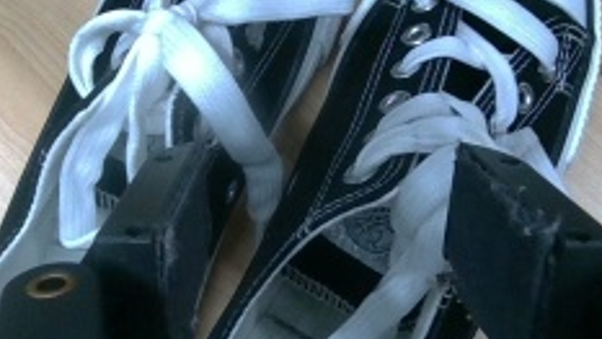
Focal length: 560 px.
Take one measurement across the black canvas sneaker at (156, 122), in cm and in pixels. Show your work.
Actual size ≈ 6.7 cm
Opposite edges: (68, 82), (280, 178)
Apparent size = sqrt((280 - 68)^2 + (178 - 82)^2) = 233 px
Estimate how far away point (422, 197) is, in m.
0.100
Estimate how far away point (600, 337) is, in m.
0.074
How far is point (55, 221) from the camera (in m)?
0.165
